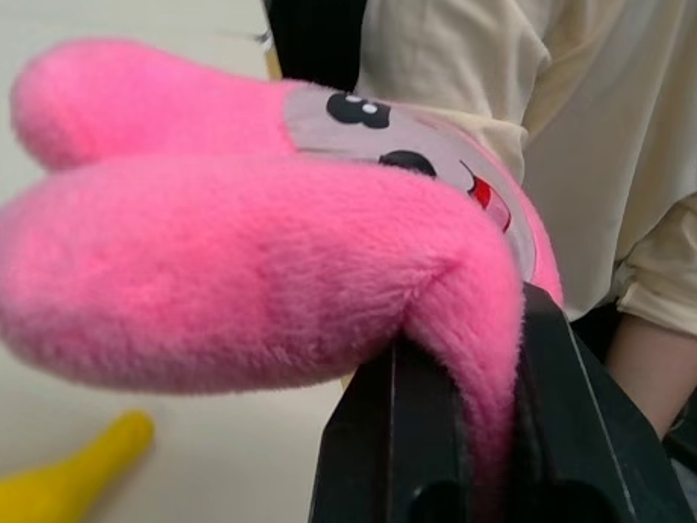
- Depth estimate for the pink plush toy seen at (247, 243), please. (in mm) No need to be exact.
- about 62 millimeters
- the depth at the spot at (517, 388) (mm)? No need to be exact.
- about 65 millimeters
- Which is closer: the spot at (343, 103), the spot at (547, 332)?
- the spot at (547, 332)
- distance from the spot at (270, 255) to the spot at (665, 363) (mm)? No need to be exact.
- about 583 millimeters
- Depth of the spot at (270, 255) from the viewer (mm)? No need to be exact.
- about 62 millimeters
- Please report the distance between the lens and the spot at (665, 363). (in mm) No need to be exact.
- about 547 millimeters
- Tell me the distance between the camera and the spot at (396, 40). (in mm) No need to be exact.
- about 386 millimeters
